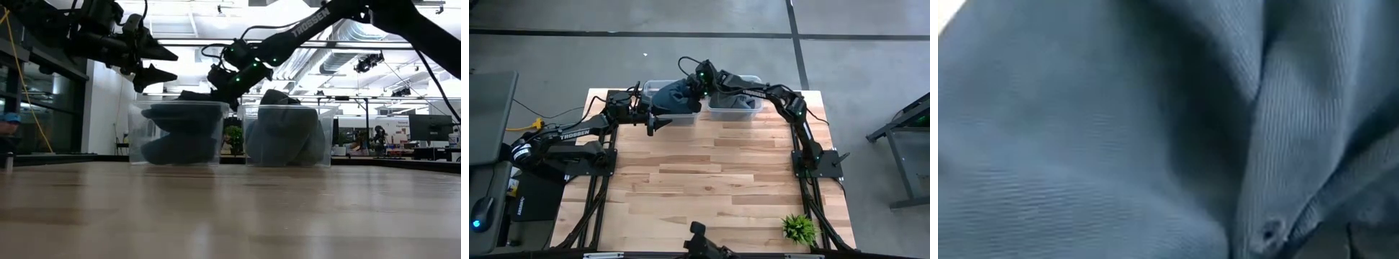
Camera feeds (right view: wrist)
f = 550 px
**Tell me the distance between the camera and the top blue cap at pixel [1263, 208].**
118 mm.

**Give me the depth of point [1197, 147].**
140 mm.

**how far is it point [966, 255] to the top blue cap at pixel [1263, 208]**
62 mm.

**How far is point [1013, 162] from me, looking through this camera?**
132 mm.

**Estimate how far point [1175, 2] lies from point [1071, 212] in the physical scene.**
54 mm.

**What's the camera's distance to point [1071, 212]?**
126 mm.

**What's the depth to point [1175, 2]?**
135 mm.

